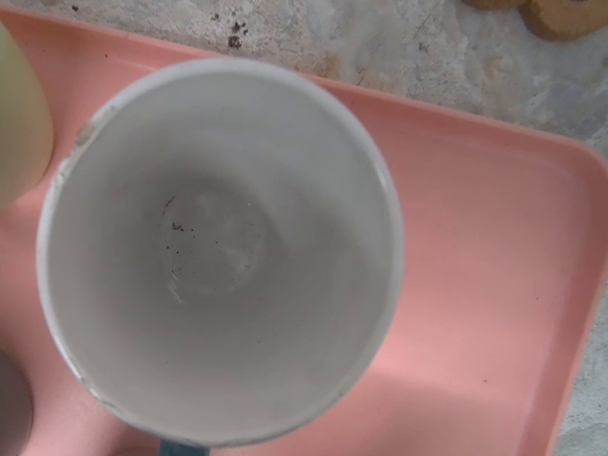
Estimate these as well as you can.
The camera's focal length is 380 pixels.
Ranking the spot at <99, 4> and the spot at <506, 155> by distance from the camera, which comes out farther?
The spot at <506, 155>.
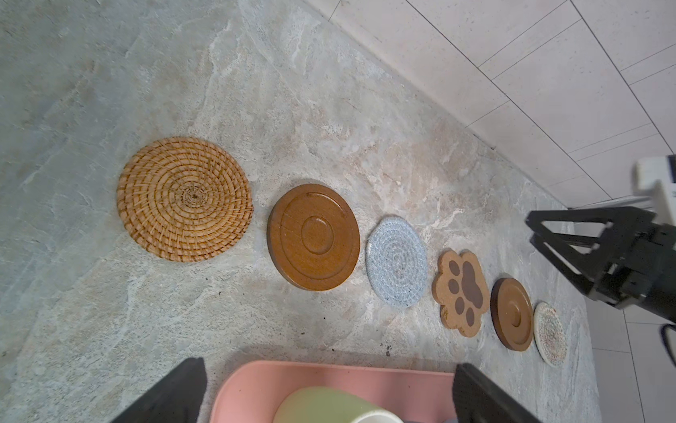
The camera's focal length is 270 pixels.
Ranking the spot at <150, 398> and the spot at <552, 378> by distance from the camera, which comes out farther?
The spot at <552, 378>.
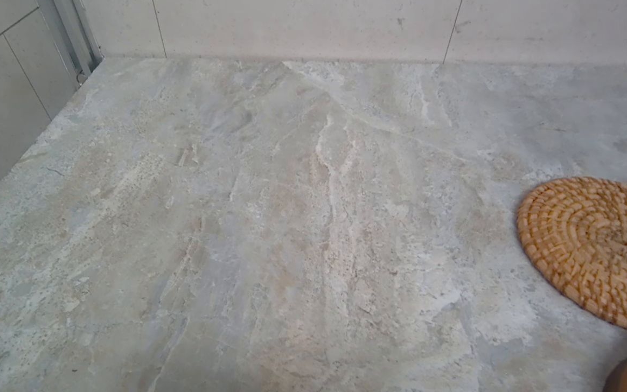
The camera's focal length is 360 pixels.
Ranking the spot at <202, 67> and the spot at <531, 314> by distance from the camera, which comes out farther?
The spot at <202, 67>.
